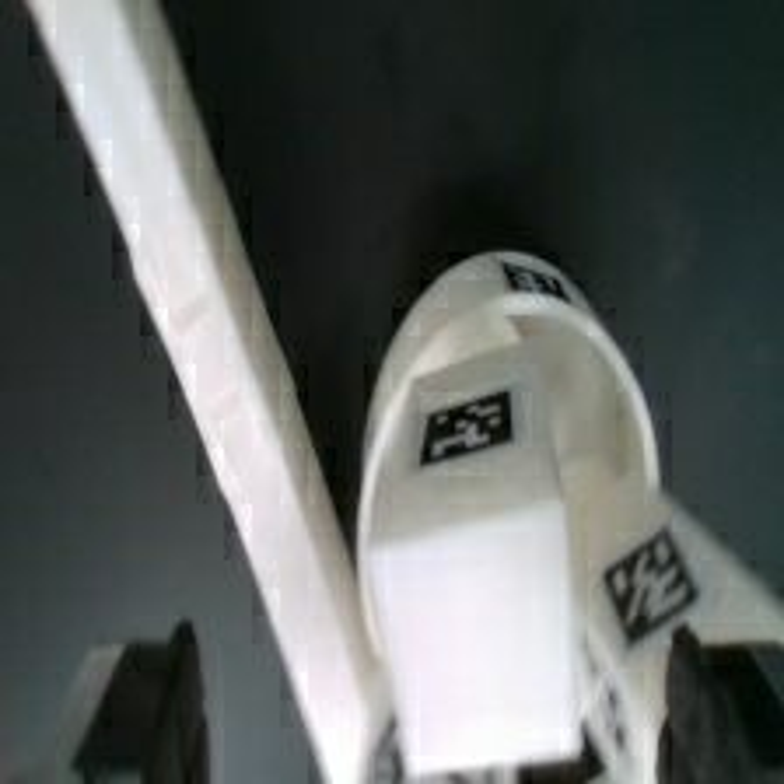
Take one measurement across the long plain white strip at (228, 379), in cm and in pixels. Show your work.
True span ≈ 3.5 cm
Endpoints: (188, 395), (283, 359)
Span in pixels = sqrt((283 - 188)^2 + (395 - 359)^2) = 102 px
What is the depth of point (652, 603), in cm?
15.2
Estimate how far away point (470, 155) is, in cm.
19.1
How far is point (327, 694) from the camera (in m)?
0.198
